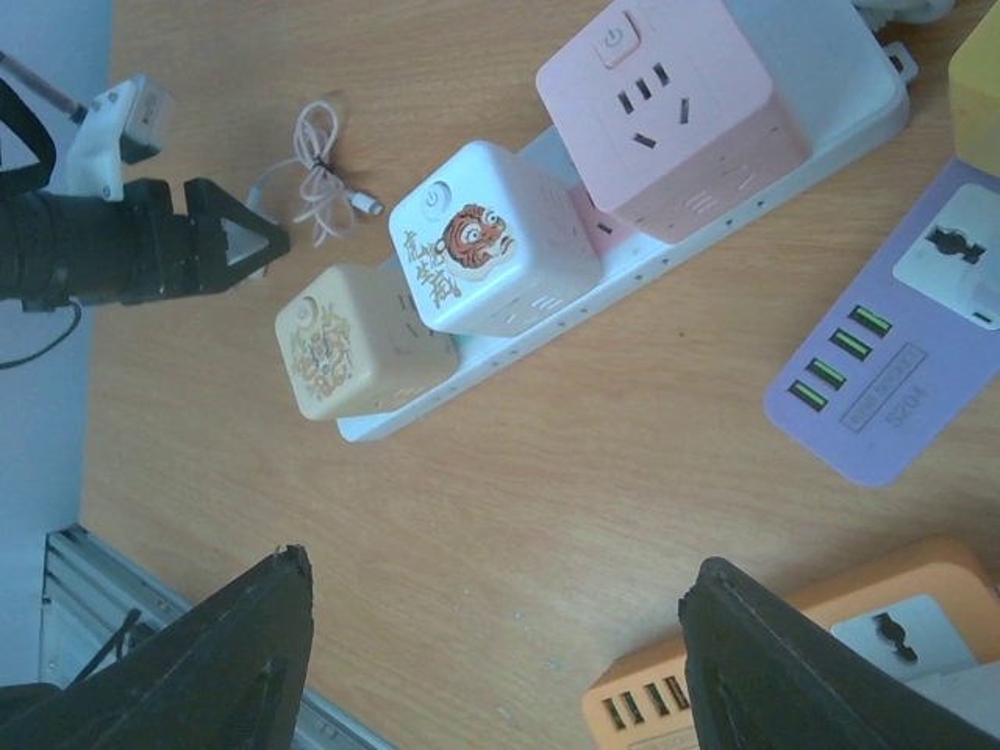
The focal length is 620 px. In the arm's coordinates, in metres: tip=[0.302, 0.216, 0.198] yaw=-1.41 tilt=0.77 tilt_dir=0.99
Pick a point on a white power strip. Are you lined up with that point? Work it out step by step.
White power strip: at (863, 108)
Going straight down, the gripper lands at: (769, 468)
Error right in the picture: about 0.038 m
Error up in the picture: about 0.123 m
Picture right, in the arm's axes = (cos(yaw), sin(yaw)) = (cos(-1.41), sin(-1.41)) = (0.160, -0.987)
Picture up, in the arm's axes = (-sin(yaw), cos(yaw)) = (0.987, 0.160)
Move = error right * picture right + error up * picture up = 0.038 * (0.160, -0.987) + 0.123 * (0.987, 0.160) = (0.127, -0.018) m
New position = tip + move = (0.302, 0.216) + (0.127, -0.018) = (0.429, 0.198) m
Length of the move = sqrt(0.127^2 + (-0.018)^2) = 0.128 m
Lined up (within 0.02 m)? 0.128 >= 0.02, so no
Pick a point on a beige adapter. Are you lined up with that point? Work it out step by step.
Beige adapter: at (636, 710)
Going straight down, the gripper lands at: (769, 468)
Error right in the picture: about -0.045 m
Error up in the picture: about -0.099 m
Picture right, in the arm's axes = (cos(yaw), sin(yaw)) = (cos(-1.41), sin(-1.41)) = (0.160, -0.987)
Picture up, in the arm's axes = (-sin(yaw), cos(yaw)) = (0.987, 0.160)
Move = error right * picture right + error up * picture up = -0.045 * (0.160, -0.987) + (-0.099) * (0.987, 0.160) = (-0.105, 0.029) m
New position = tip + move = (0.302, 0.216) + (-0.105, 0.029) = (0.197, 0.245) m
Length of the move = sqrt((-0.105)^2 + 0.029^2) = 0.109 m
Lined up (within 0.02 m)? 0.109 >= 0.02, so no
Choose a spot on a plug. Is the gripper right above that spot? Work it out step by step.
Plug: at (675, 121)
Going straight down, the gripper lands at: (769, 468)
Error right in the picture: about -0.004 m
Error up in the picture: about 0.109 m
Picture right, in the arm's axes = (cos(yaw), sin(yaw)) = (cos(-1.41), sin(-1.41)) = (0.160, -0.987)
Picture up, in the arm's axes = (-sin(yaw), cos(yaw)) = (0.987, 0.160)
Move = error right * picture right + error up * picture up = -0.004 * (0.160, -0.987) + 0.109 * (0.987, 0.160) = (0.107, 0.021) m
New position = tip + move = (0.302, 0.216) + (0.107, 0.021) = (0.409, 0.237) m
Length of the move = sqrt(0.107^2 + 0.021^2) = 0.109 m
Lined up (within 0.02 m)? 0.109 >= 0.02, so no
